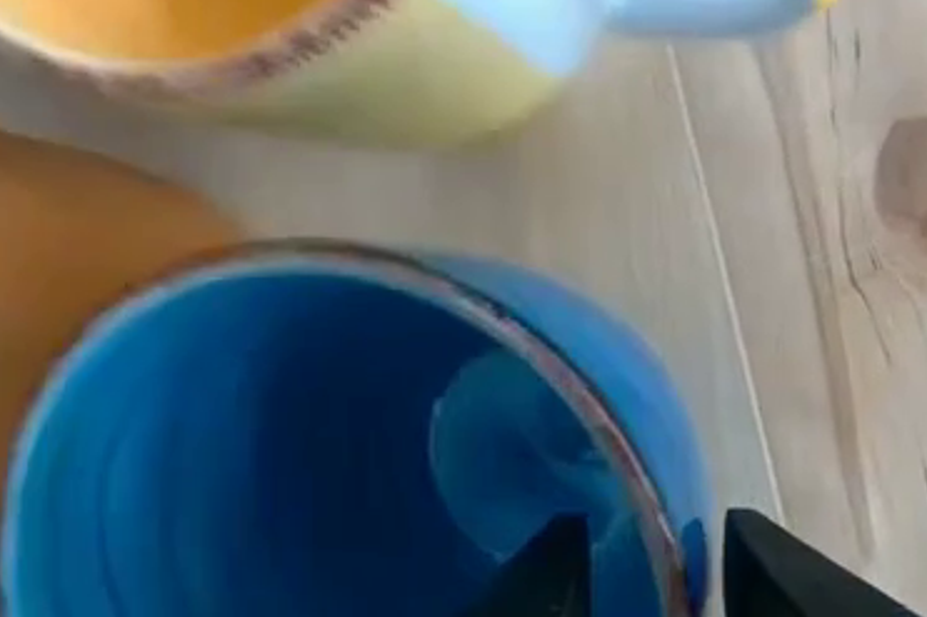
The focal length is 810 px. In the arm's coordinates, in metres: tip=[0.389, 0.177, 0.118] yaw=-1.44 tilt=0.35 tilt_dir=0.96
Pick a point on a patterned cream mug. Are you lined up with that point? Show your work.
Patterned cream mug: at (358, 48)
Where the gripper would land: (722, 447)
Error right in the image ~ -0.029 m
Error up in the image ~ 0.058 m
Image right, in the arm's axes = (cos(yaw), sin(yaw)) = (cos(-1.44), sin(-1.44)) = (0.130, -0.991)
Image up, in the arm's axes = (-sin(yaw), cos(yaw)) = (0.991, 0.130)
Move = error right * image right + error up * image up = -0.029 * (0.130, -0.991) + 0.058 * (0.991, 0.130) = (0.054, 0.036) m
Goal = tip + move = (0.389, 0.177) + (0.054, 0.036) = (0.443, 0.213) m
Length of the move = sqrt(0.054**2 + 0.036**2) = 0.065 m
Lined up (within 0.02 m)? 0.065 >= 0.02, so no
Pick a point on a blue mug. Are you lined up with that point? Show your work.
Blue mug: at (326, 420)
Where the gripper would land: (722, 447)
Error right in the image ~ -0.061 m
Error up in the image ~ 0.012 m
Image right, in the arm's axes = (cos(yaw), sin(yaw)) = (cos(-1.44), sin(-1.44)) = (0.130, -0.991)
Image up, in the arm's axes = (-sin(yaw), cos(yaw)) = (0.991, 0.130)
Move = error right * image right + error up * image up = -0.061 * (0.130, -0.991) + 0.012 * (0.991, 0.130) = (0.004, 0.062) m
Goal = tip + move = (0.389, 0.177) + (0.004, 0.062) = (0.393, 0.239) m
Length of the move = sqrt(0.004**2 + 0.062**2) = 0.062 m
Lined up (within 0.02 m)? 0.062 >= 0.02, so no
